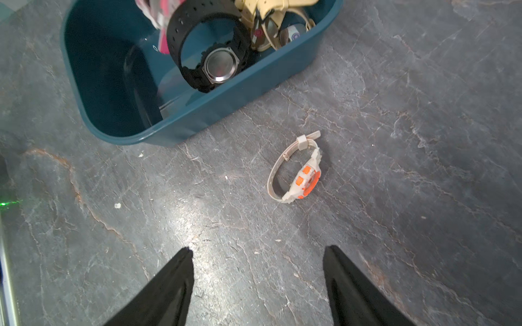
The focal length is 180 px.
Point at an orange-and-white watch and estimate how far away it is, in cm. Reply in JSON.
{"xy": [307, 178], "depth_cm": 15.5}
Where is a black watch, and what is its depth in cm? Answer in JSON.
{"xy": [225, 59], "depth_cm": 19.8}
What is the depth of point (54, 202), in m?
0.223
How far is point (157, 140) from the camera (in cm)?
16.9
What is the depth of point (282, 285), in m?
0.174
